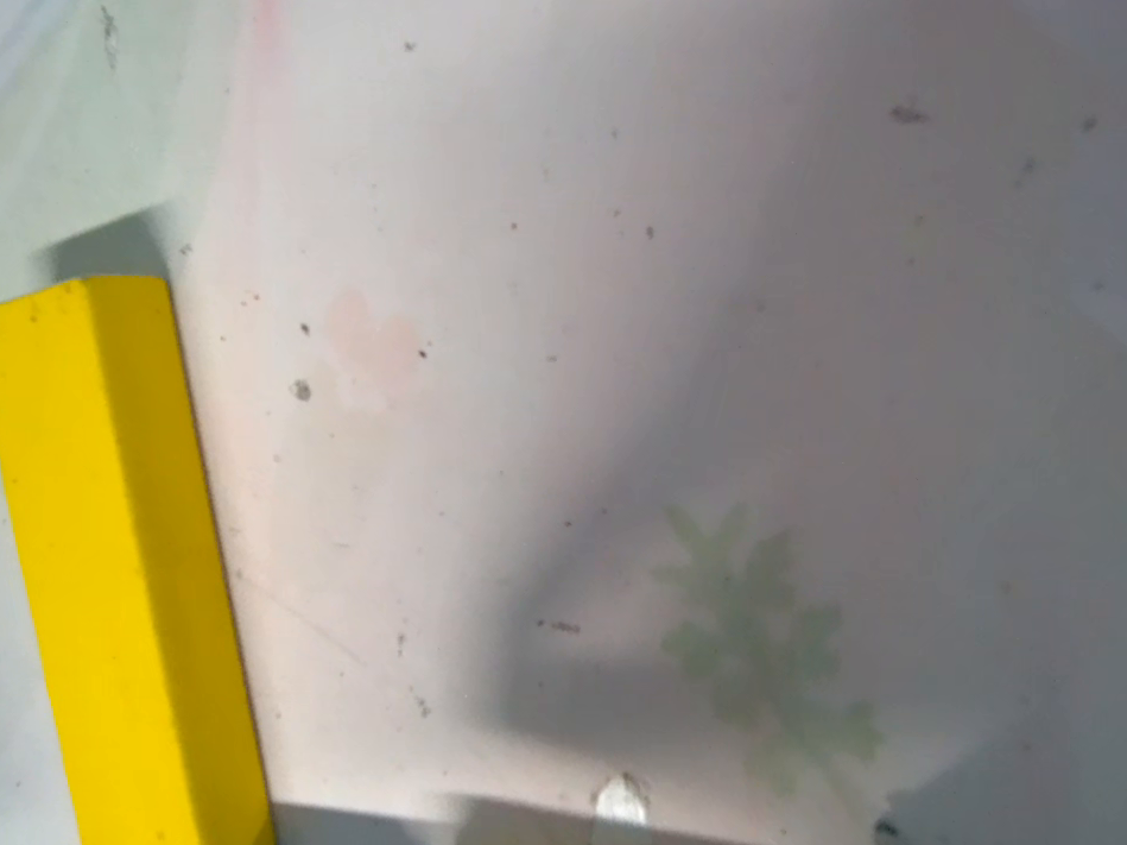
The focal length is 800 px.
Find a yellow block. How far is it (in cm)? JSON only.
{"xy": [73, 351], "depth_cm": 11.9}
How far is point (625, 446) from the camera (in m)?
0.103
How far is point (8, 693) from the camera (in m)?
0.169
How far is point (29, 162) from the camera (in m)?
0.143
